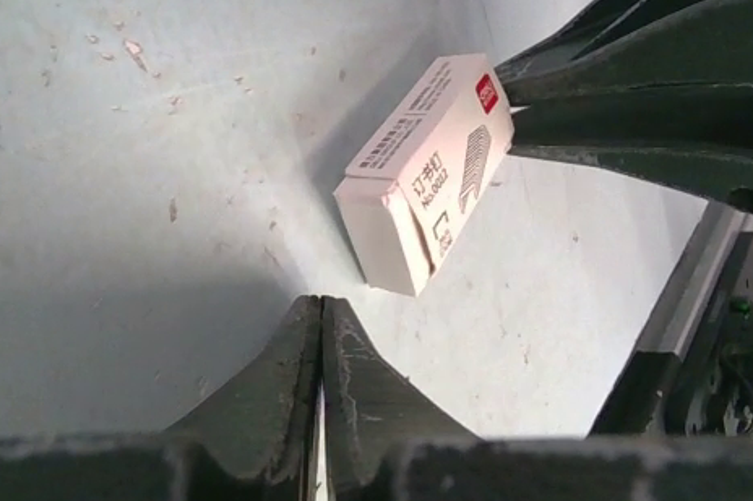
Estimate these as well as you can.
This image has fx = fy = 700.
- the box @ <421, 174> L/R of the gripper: Right.
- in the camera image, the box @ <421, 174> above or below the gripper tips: Above.
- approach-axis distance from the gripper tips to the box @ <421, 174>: 2.8cm.
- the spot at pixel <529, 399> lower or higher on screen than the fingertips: Lower.
